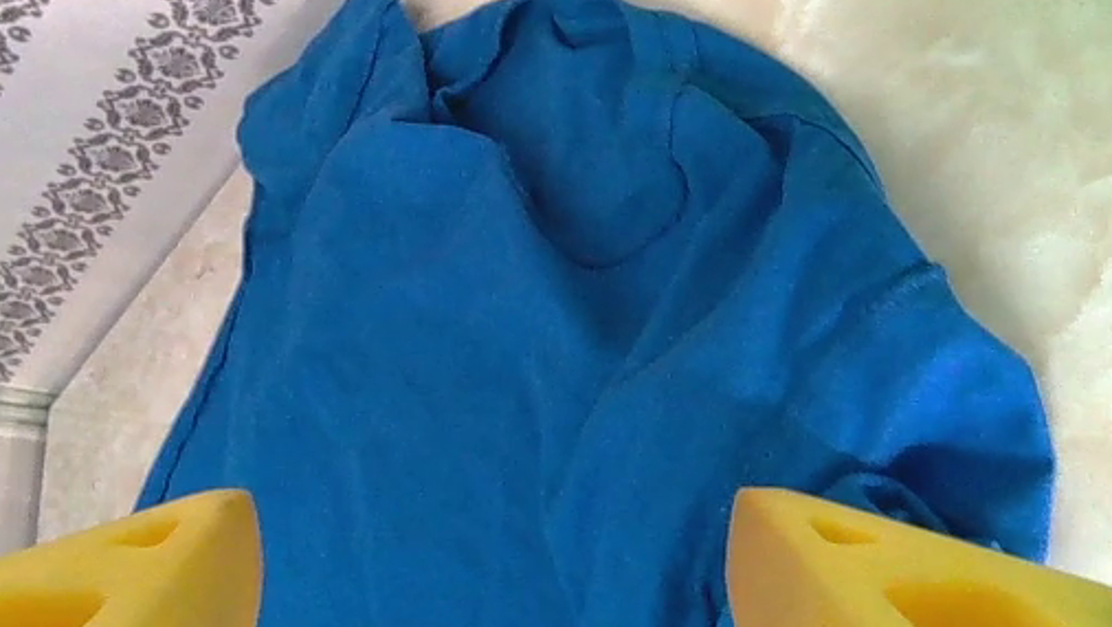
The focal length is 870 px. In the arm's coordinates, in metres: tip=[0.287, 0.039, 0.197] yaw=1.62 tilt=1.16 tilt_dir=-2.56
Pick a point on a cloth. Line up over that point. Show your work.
Cloth: at (532, 372)
Where the gripper would land: (1089, 578)
Offset right in the picture ≈ -0.172 m
Offset up in the picture ≈ 0.084 m
Picture right, in the arm's axes = (cos(yaw), sin(yaw)) = (cos(1.62), sin(1.62)) = (-0.049, 0.999)
Picture up, in the arm's axes = (-sin(yaw), cos(yaw)) = (-0.999, -0.049)
Move = offset right * picture right + offset up * picture up = -0.172 * (-0.049, 0.999) + 0.084 * (-0.999, -0.049) = (-0.075, -0.176) m
Target = tip + move = (0.287, 0.039) + (-0.075, -0.176) = (0.212, -0.137) m
Distance to move = sqrt((-0.075)^2 + (-0.176)^2) = 0.191 m
Lined up already (within 0.02 m)? 0.191 >= 0.02, so no
